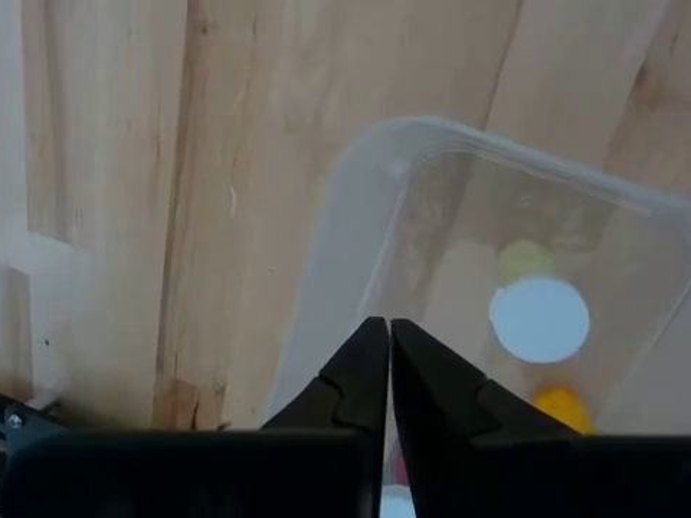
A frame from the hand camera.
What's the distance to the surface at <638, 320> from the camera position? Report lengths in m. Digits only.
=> 0.194
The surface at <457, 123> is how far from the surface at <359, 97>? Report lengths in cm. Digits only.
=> 4.3
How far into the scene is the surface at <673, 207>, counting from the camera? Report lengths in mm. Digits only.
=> 178
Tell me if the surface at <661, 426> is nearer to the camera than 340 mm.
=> Yes
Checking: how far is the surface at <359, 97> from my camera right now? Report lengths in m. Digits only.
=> 0.199
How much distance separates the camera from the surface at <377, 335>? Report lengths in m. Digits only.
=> 0.094
